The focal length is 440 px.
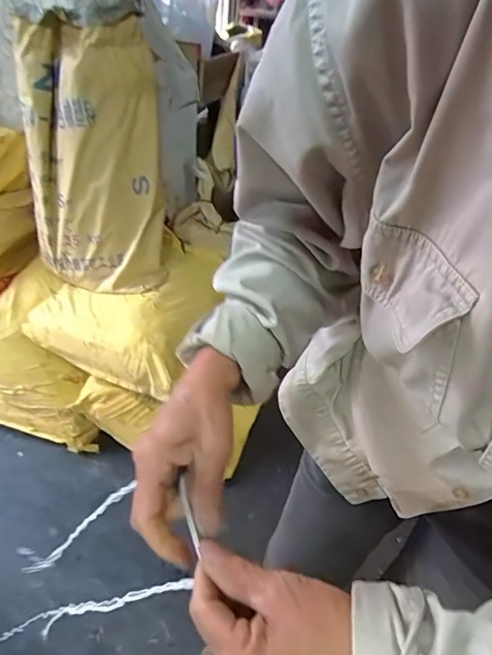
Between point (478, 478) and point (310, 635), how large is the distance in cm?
16.9

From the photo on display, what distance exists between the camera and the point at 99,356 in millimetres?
1181

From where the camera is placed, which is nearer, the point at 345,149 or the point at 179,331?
the point at 345,149

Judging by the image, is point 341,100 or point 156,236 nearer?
point 341,100

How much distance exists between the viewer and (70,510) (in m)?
1.189

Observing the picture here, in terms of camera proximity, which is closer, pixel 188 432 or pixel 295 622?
pixel 295 622

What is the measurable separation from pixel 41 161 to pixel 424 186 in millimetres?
1196

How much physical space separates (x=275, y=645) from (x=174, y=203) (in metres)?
1.650

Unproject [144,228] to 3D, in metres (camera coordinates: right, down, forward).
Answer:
(-0.295, -0.288, 1.281)

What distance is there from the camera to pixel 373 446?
43.1 centimetres

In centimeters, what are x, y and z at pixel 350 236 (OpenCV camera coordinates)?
(7.4, -6.5, 31.1)

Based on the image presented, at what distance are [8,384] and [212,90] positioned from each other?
1214mm

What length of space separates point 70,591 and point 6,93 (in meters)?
1.830

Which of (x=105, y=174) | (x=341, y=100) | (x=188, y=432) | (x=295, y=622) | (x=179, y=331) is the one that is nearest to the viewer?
(x=341, y=100)

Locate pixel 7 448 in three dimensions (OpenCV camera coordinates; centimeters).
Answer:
(-70.6, 35.6, 131.8)

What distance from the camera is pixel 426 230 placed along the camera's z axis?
0.732 feet

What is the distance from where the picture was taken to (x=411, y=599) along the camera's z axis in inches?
9.28

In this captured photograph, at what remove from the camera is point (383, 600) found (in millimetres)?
238

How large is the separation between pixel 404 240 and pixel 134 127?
1.079 meters

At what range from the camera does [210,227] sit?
1641 mm

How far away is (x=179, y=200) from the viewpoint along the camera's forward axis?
174.3 centimetres

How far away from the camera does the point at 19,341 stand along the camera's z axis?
50.53 inches

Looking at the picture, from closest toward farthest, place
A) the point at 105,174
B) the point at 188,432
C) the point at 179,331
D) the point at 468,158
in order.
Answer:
the point at 468,158 < the point at 188,432 < the point at 105,174 < the point at 179,331
